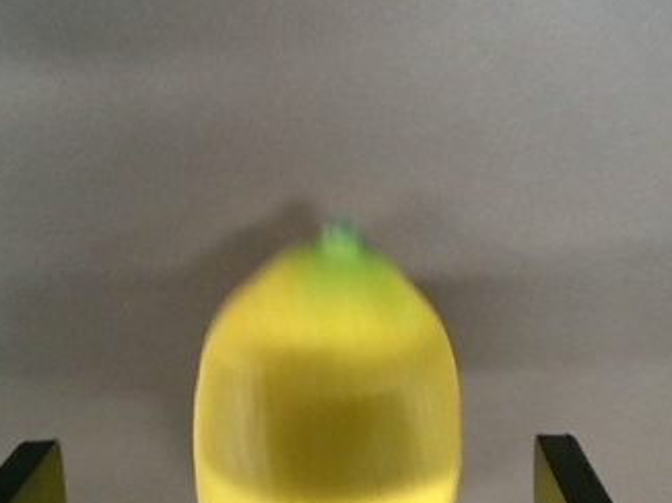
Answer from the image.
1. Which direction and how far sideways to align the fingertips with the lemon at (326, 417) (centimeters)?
right by 0.6 centimeters
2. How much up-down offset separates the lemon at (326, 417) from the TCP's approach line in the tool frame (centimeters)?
up by 1.1 centimeters
